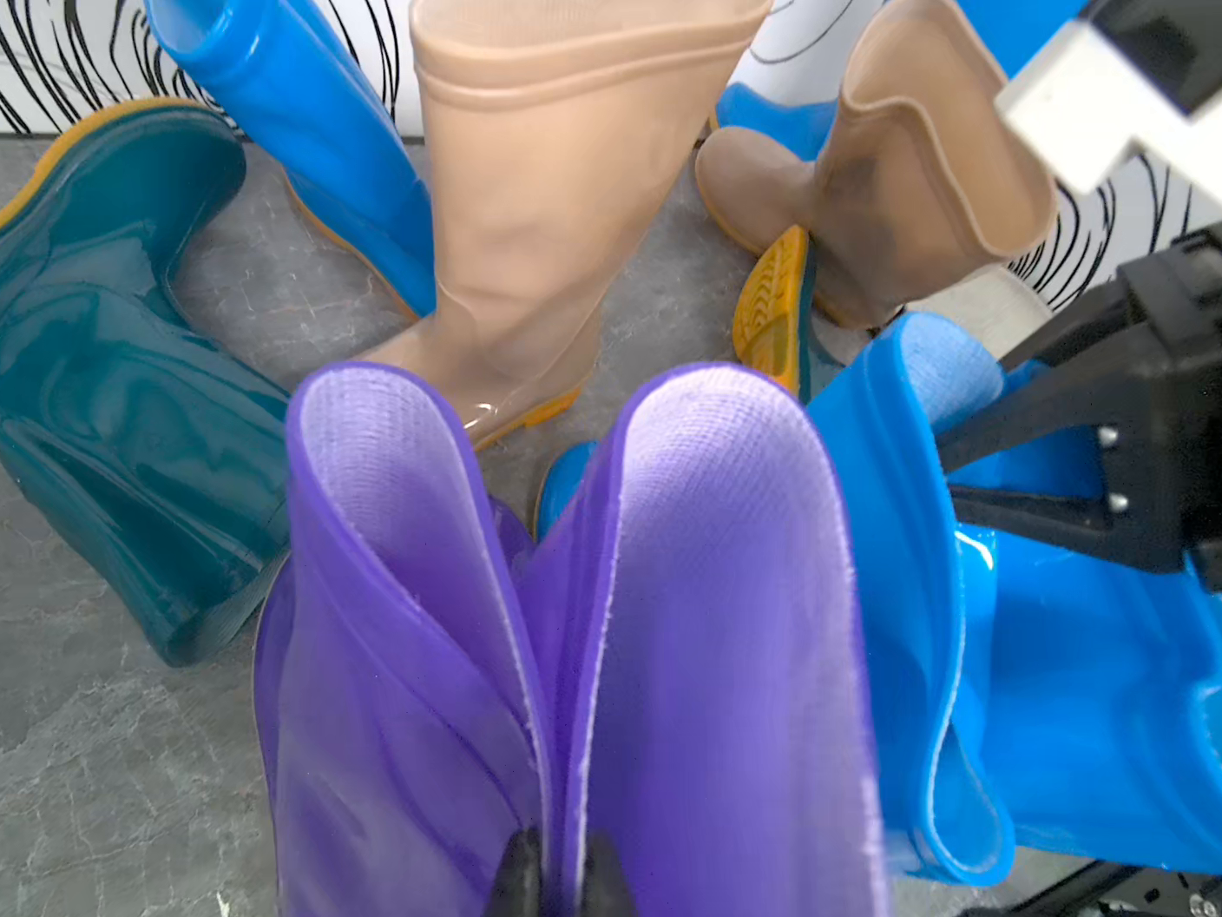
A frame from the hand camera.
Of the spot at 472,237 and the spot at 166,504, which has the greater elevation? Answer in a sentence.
Of the spot at 472,237 and the spot at 166,504, the spot at 472,237 is higher.

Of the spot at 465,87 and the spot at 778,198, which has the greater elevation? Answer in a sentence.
The one that's higher is the spot at 465,87.

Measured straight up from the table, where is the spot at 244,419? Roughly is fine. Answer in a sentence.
Relative to the table, the height of the spot at 244,419 is 6 centimetres.

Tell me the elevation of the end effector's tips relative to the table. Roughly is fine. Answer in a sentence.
The tool tip's height over the table is 28 centimetres.

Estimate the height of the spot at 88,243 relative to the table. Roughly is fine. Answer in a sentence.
Measured up from the table, the spot at 88,243 is at 6 centimetres.

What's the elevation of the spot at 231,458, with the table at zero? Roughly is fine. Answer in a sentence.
The spot at 231,458 is 5 centimetres above the table.

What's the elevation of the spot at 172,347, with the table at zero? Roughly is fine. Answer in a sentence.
The spot at 172,347 is 6 centimetres above the table.

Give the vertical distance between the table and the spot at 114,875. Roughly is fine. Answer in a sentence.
Relative to the table, the height of the spot at 114,875 is 0 centimetres.

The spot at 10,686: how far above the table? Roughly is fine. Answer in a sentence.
Measured up from the table, the spot at 10,686 is at 0 centimetres.

